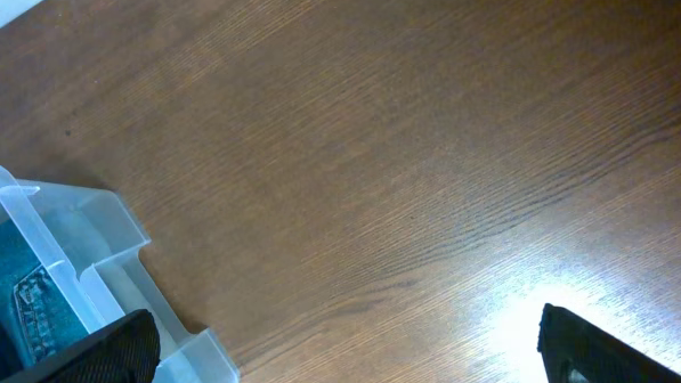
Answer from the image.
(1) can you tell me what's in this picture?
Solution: a clear plastic container with something dark teal in it sits at the left on a brown wood-grain surface, with two black gripper fingers at the bottom and a bright glare at the lower right.
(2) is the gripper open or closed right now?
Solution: it's open, with its two fingers far apart.
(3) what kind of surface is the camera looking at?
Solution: it's a brown surface with a wood grain look.
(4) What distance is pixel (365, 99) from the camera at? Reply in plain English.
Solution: Estimated at 13.8 inches.
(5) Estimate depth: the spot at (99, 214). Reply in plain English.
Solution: About 13.3 inches.
